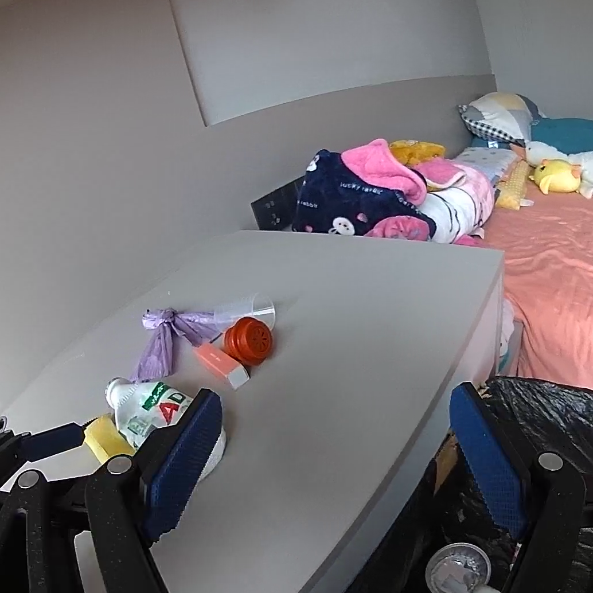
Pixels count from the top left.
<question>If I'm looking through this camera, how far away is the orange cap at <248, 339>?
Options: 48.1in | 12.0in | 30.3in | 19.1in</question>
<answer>12.0in</answer>
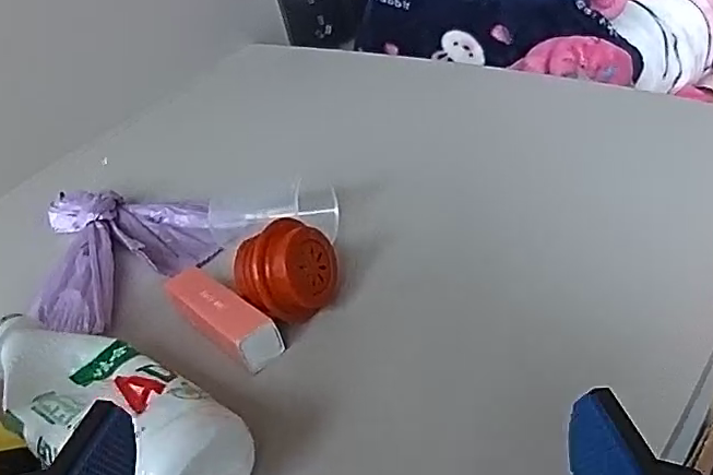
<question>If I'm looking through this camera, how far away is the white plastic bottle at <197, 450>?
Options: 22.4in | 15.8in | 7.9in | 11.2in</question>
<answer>7.9in</answer>
